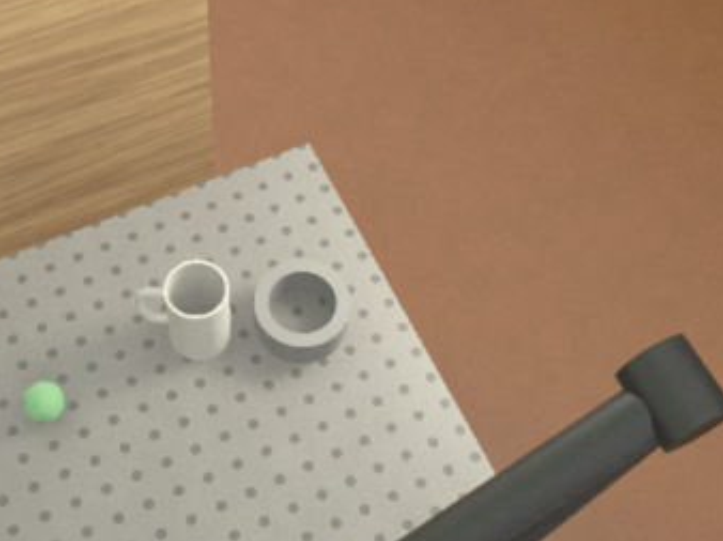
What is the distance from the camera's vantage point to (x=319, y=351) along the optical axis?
1.28 m

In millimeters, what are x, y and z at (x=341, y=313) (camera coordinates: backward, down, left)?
(-1275, 47, 23)

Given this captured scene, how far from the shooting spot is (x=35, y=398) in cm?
120.6

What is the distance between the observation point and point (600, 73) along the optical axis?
249.0 centimetres

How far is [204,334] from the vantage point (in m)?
1.23

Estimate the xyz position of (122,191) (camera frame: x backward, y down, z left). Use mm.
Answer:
(-2003, -138, 418)

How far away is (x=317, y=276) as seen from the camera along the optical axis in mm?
1298

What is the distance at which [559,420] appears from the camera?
6.961 ft

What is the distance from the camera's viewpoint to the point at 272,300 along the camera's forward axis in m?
1.32

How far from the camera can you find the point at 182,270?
48.05 inches

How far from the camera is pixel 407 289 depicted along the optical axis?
7.263ft
